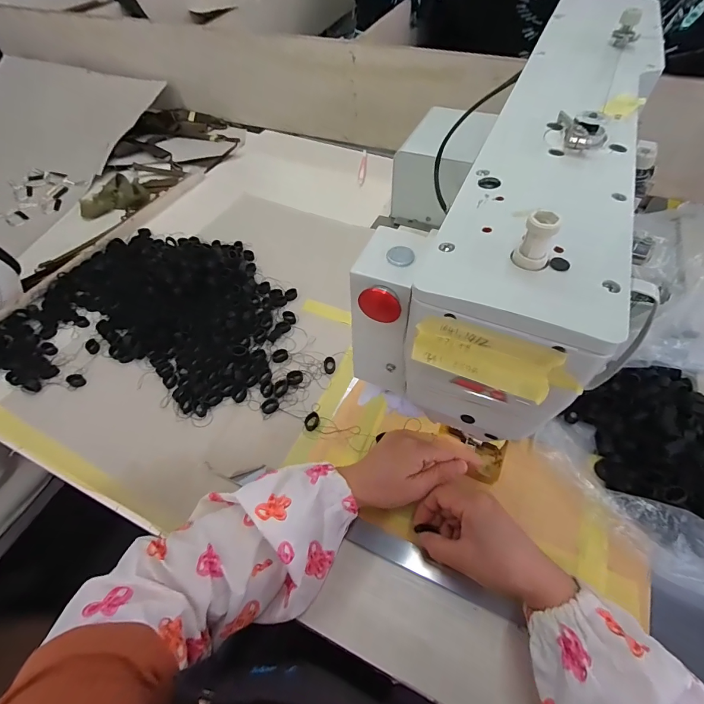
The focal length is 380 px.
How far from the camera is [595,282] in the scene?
215 millimetres

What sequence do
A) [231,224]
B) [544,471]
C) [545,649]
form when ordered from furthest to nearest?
[231,224] → [544,471] → [545,649]

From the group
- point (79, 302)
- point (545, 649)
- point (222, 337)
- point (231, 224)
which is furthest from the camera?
point (231, 224)

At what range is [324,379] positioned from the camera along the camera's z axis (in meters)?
0.484

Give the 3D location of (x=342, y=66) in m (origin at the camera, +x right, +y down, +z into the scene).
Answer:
(-0.022, -0.674, 0.904)

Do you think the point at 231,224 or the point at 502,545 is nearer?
the point at 502,545

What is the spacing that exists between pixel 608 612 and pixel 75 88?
5.158ft

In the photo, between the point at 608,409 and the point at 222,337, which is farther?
the point at 222,337

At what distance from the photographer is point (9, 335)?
0.526 metres

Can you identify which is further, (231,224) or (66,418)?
(231,224)

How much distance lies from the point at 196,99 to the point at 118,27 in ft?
0.915

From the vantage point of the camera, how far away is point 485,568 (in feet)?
0.988

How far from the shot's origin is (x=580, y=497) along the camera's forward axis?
375 millimetres

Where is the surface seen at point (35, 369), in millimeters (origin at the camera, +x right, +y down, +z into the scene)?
(-404, 22, 491)

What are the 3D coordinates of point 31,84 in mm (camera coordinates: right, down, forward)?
(-913, -762, 1093)

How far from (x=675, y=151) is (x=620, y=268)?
2.569ft

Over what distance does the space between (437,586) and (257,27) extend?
1.271 metres

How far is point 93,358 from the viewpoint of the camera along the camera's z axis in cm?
51.1

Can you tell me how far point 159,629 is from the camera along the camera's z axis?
0.877ft

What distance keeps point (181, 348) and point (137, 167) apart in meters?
0.707

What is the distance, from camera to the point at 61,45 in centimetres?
112.5

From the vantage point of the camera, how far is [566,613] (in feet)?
0.886

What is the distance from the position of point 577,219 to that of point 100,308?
0.607 m
